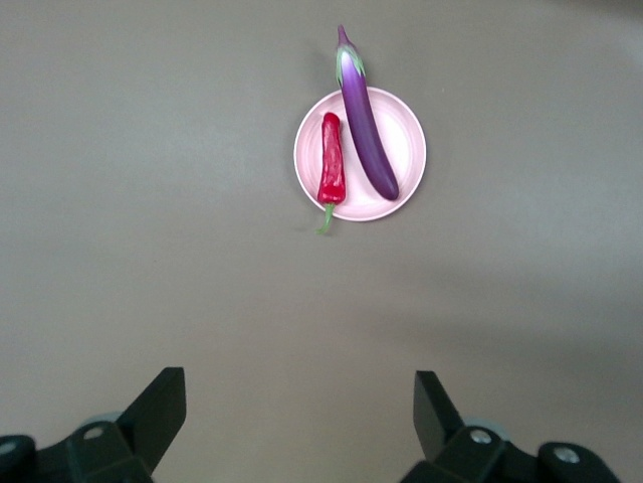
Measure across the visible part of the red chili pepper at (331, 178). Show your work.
True size ≈ 15.3 cm
Edges: (331, 113), (331, 216)
Size in pixels = 216 − 113 = 103 px
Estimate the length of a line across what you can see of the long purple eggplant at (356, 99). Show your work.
True size ≈ 23.9 cm
Edges: (338, 34), (385, 198)
Size in pixels = √((385 − 338)² + (198 − 34)²) = 171 px
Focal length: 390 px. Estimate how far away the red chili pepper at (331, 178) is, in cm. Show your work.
Distance from the camera = focal length × true size ÷ size in pixels = 390 × 15.3 ÷ 103 = 57.9 cm
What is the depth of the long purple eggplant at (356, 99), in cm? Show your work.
Distance from the camera = focal length × true size ÷ size in pixels = 390 × 23.9 ÷ 171 = 54.5 cm
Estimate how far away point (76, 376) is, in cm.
67.4
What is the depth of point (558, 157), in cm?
59.2
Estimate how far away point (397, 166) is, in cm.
59.5
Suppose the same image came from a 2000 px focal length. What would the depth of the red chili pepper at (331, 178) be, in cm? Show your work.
Distance from the camera = focal length × true size ÷ size in pixels = 2000 × 15.3 ÷ 103 = 297.1 cm
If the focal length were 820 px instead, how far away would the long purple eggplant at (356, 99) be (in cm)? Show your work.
Distance from the camera = focal length × true size ÷ size in pixels = 820 × 23.9 ÷ 171 = 114.6 cm
